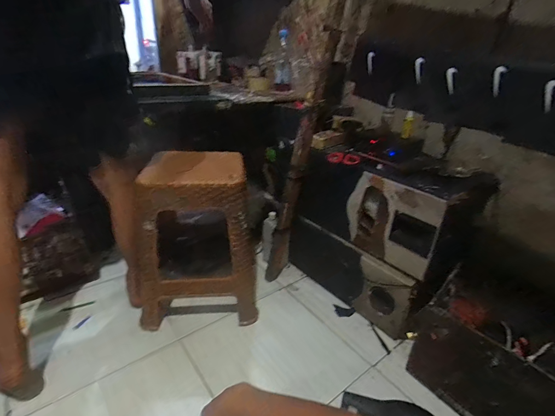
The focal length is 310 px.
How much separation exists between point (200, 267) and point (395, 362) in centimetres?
81.4

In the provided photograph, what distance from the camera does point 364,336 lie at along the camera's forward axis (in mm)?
979

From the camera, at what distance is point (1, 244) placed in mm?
700

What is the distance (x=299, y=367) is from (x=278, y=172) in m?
0.728

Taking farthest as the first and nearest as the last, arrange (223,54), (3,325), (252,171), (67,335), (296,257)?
1. (252,171)
2. (223,54)
3. (296,257)
4. (67,335)
5. (3,325)

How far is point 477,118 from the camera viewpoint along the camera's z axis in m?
0.840

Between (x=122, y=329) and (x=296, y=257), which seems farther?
(x=296, y=257)

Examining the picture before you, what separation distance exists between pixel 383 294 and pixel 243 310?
0.442m

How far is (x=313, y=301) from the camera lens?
3.590ft

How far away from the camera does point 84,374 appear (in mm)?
814

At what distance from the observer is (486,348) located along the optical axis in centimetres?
71.5

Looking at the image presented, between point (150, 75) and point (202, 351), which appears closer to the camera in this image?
point (202, 351)

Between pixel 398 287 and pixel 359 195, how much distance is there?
29.4cm

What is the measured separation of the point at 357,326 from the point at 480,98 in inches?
29.43

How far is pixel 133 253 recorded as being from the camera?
89.5cm

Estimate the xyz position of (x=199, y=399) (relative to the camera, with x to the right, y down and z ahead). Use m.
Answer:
(-0.193, 0.476, 0.763)

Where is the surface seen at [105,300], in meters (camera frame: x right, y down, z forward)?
(-0.573, 0.309, 1.025)

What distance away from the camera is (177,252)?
49.36 inches

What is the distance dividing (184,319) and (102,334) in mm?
236

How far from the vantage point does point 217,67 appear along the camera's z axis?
60.42 inches

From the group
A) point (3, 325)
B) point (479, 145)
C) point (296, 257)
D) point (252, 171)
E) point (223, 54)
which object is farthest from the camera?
point (252, 171)

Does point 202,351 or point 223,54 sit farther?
point 223,54

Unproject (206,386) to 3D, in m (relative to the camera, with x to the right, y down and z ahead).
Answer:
(-0.186, 0.466, 0.802)
